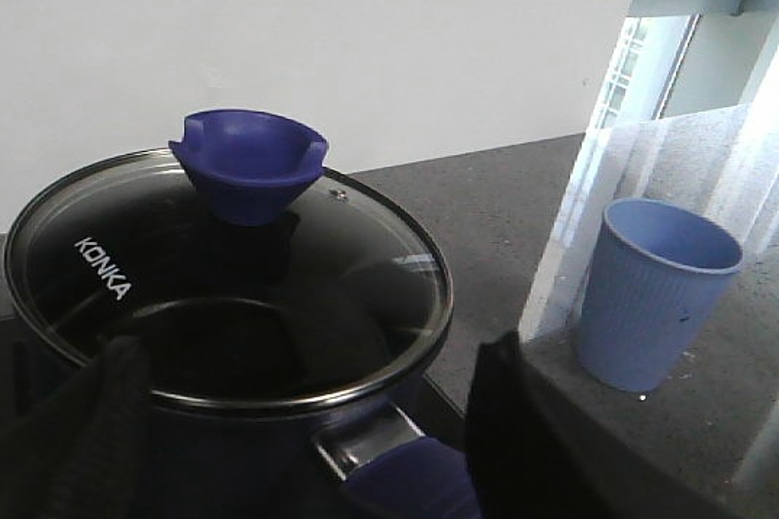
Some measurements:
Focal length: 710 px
1. Should the jaws be shifted right to match up with the pale blue ribbed cup?
yes
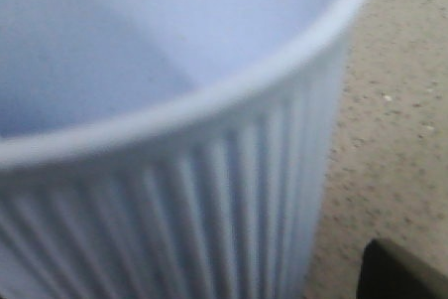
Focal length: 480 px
2. Should the jaws be shifted right to match up with the pale blue ribbed cup?
no
